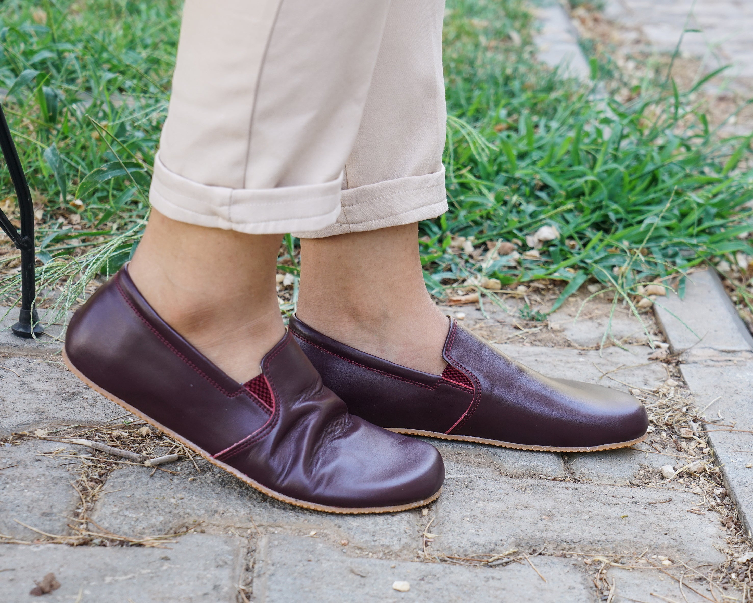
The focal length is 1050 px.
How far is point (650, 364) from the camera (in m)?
0.961
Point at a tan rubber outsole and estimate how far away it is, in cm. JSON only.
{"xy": [237, 472], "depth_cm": 69.0}
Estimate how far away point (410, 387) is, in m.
0.778
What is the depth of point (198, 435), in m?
0.687
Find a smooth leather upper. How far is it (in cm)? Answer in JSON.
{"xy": [243, 419], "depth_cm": 68.4}
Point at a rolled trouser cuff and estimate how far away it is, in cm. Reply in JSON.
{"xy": [245, 204], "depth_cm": 60.8}
